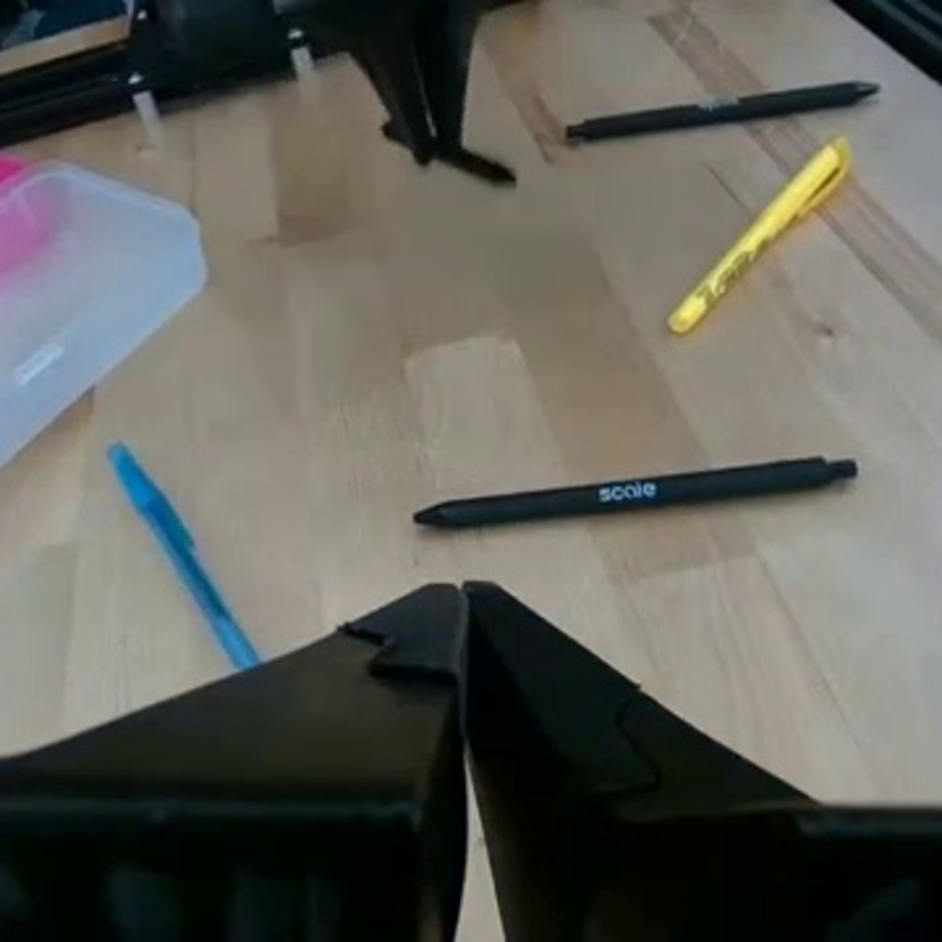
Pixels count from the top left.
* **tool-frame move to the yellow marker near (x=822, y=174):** 19 centimeters to the right, 6 centimeters up, 29 centimeters forward.
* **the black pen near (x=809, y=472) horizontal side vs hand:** Right.
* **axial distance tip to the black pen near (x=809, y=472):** 17 centimeters.
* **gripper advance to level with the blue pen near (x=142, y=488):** 22 centimeters.
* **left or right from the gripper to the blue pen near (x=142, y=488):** Left.
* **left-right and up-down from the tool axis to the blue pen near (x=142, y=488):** 10 centimeters to the left, 6 centimeters down.
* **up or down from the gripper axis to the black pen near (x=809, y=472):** Down.
